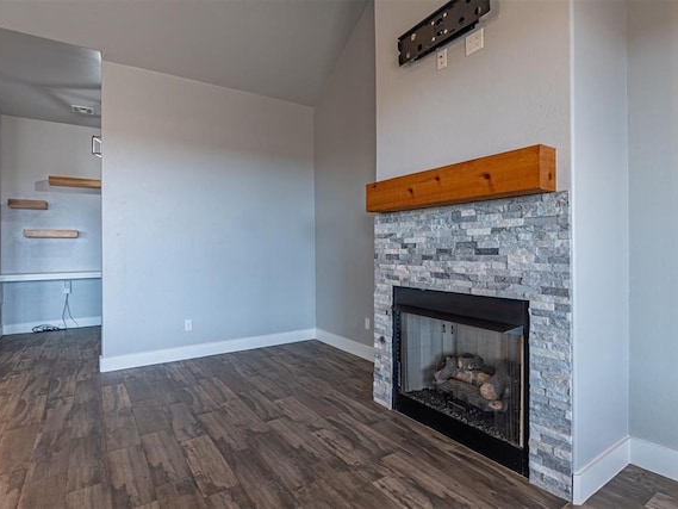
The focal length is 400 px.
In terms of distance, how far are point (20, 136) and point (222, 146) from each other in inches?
124

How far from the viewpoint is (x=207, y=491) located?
1.91 meters

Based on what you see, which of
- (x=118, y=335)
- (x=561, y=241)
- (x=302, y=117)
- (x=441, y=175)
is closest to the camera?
(x=561, y=241)

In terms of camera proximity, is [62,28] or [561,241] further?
[62,28]

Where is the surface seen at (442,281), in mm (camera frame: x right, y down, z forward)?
(625, 165, 2440)

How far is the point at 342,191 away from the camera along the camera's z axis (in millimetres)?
4391

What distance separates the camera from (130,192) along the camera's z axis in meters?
3.82

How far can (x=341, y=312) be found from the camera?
4.45 metres

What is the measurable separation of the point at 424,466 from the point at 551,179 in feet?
5.10

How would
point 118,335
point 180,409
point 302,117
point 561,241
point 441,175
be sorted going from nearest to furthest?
point 561,241 → point 441,175 → point 180,409 → point 118,335 → point 302,117

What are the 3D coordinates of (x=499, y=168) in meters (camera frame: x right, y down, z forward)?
(0.77, -0.41, 1.94)

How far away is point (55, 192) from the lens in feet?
18.3

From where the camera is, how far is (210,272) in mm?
4267

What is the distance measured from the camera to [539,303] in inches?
75.9

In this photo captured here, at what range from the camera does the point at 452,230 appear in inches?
93.2

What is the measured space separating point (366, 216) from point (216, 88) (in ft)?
6.96

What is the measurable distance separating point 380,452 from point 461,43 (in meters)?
2.35

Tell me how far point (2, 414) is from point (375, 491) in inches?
105

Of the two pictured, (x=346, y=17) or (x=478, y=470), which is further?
(x=346, y=17)

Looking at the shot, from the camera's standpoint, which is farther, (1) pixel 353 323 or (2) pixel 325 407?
(1) pixel 353 323

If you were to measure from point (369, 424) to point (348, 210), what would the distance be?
7.53 ft

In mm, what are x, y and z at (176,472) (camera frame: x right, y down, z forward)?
(-833, 1121, 2070)

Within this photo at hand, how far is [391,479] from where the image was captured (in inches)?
78.5
